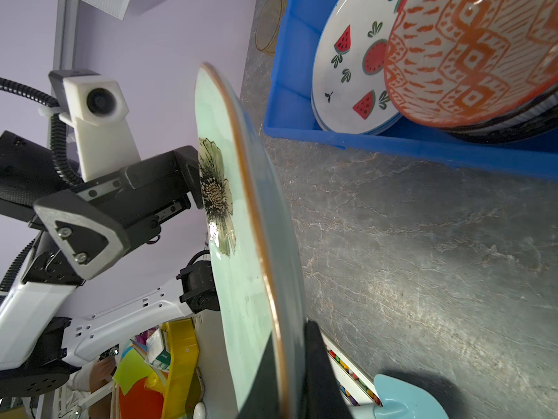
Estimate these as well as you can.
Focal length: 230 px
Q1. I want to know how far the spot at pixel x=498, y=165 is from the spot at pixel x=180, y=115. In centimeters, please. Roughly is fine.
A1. 72 centimeters.

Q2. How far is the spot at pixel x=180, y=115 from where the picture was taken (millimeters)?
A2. 684 millimeters.

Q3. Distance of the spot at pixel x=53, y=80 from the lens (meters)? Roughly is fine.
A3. 0.18 meters.

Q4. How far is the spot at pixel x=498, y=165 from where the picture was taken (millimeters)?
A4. 137 millimeters.

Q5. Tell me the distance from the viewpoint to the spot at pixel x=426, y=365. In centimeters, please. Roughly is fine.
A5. 25 centimeters.

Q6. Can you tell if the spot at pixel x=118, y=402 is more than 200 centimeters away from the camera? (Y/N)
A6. N.

